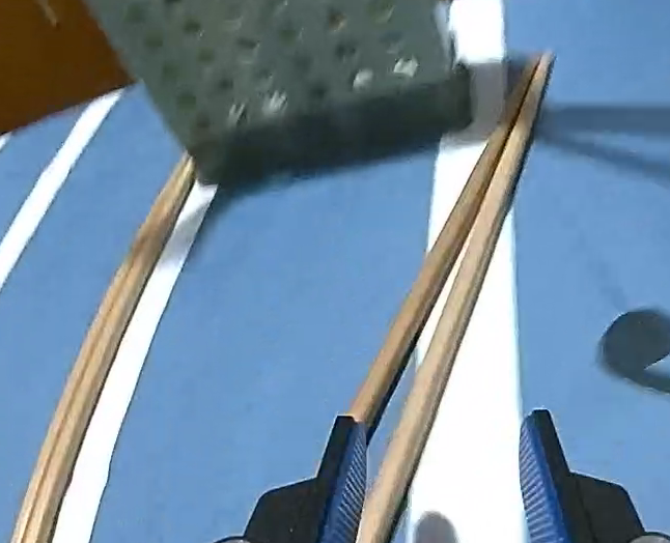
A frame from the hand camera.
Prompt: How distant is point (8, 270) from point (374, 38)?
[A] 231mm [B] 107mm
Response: [A] 231mm

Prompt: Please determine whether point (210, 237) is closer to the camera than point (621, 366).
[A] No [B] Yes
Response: [A] No

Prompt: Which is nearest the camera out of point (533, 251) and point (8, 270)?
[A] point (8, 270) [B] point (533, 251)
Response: [B] point (533, 251)

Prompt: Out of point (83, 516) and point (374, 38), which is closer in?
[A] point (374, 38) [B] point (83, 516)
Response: [B] point (83, 516)

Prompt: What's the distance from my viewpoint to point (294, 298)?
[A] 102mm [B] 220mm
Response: [B] 220mm

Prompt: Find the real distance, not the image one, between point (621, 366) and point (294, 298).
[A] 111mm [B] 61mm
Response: [A] 111mm

